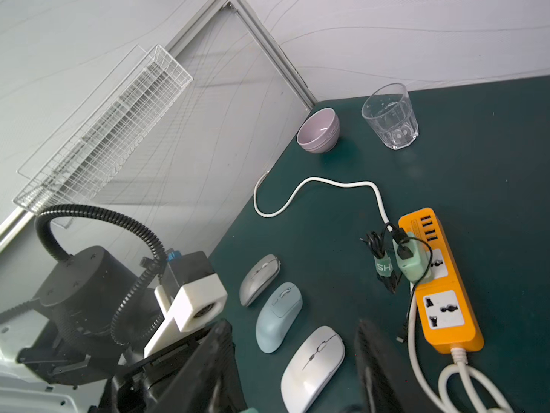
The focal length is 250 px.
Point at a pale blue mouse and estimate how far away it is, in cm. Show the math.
Pixel: (279, 312)
Endpoints: (262, 308), (290, 325)
Size in pixels = sqrt((290 - 262)^2 + (325 - 308)^2) = 33 px
Real size: about 5.5 cm
Distance = focal length * real size / size in pixels = 250 * 5.5 / 33 = 41.7 cm
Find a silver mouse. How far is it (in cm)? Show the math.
Pixel: (262, 274)
Endpoints: (239, 298), (277, 258)
Size in pixels = sqrt((277 - 239)^2 + (298 - 258)^2) = 55 px
Real size: about 10.8 cm
Distance = focal length * real size / size in pixels = 250 * 10.8 / 55 = 49.1 cm
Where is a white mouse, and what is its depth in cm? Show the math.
Pixel: (317, 359)
Endpoints: (292, 358), (326, 383)
Size in pixels = sqrt((326 - 292)^2 + (383 - 358)^2) = 42 px
Real size: about 5.6 cm
Distance = focal length * real size / size in pixels = 250 * 5.6 / 42 = 33.3 cm
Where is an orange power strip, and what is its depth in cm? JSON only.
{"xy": [450, 326], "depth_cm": 26.6}
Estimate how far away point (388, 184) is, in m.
0.470
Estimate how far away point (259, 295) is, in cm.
51.8
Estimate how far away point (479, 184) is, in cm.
36.5
